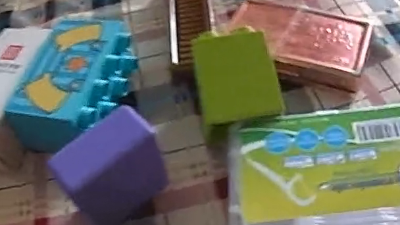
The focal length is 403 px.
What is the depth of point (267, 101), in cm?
15.4
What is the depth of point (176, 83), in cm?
20.3
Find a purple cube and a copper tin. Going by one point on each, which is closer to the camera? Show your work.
Purple cube: pixel (109, 171), depth ≈ 13.4 cm
Copper tin: pixel (321, 44), depth ≈ 18.6 cm
Comparison: 13.4 < 18.6
Closer to the camera: purple cube
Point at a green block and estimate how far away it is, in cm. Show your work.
Location: (236, 84)
Edge pixels: (196, 84), (275, 67)
Size in pixels = √((275 − 196)² + (84 − 67)²) = 81 px
Real size ≈ 3.2 cm
Depth = focal length × real size ÷ size in pixels = 403 × 3.2 ÷ 81 = 15.9 cm
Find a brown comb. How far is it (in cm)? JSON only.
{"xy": [190, 18], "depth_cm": 21.6}
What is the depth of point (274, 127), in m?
0.152
